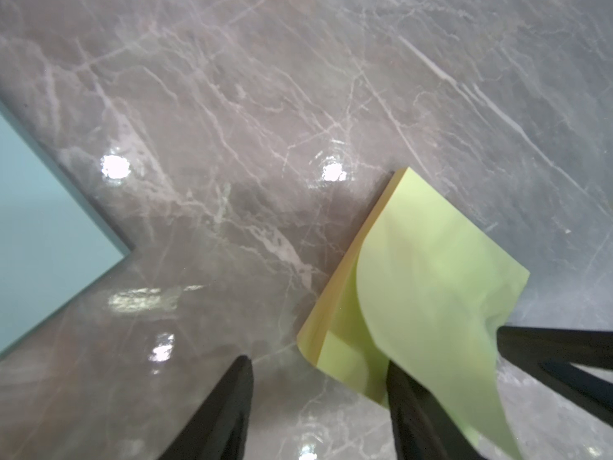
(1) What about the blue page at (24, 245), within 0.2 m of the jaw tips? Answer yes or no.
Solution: Yes.
